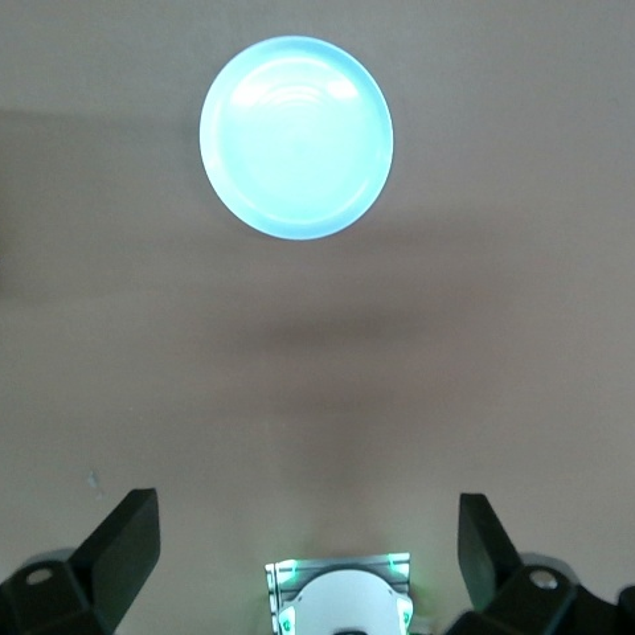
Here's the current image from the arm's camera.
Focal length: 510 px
Query: Judging by the image, how wide do you think the plate is? Answer in a sentence.
Result: The breadth of the plate is about 0.185 m.
Query: What's the distance to the plate from the camera position? Answer in a sentence.
Result: From the lens, the plate is about 0.496 m away.
